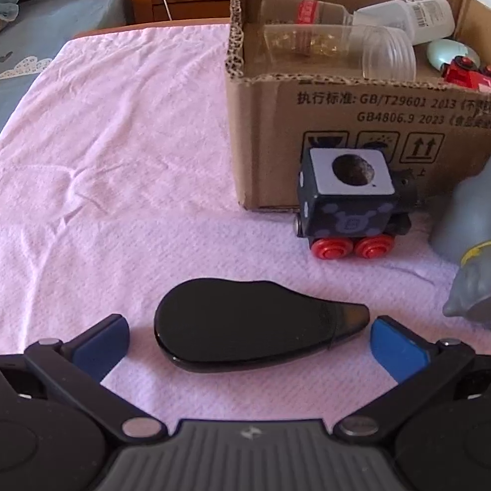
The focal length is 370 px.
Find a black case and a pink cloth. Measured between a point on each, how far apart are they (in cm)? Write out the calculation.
Black case: pixel (245, 327), depth ≈ 13.8 cm
Pink cloth: pixel (106, 175), depth ≈ 20.6 cm
Gap in the image plane ≈ 10.8 cm
Depth gap = 20.6 - 13.8 = 6.8 cm
Total distance = √(gap in the image plane² + depth gap²) = √(10.8² + 6.8²) = 12.8 cm
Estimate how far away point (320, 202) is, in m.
0.135
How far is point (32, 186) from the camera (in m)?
0.202
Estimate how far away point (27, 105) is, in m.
0.256
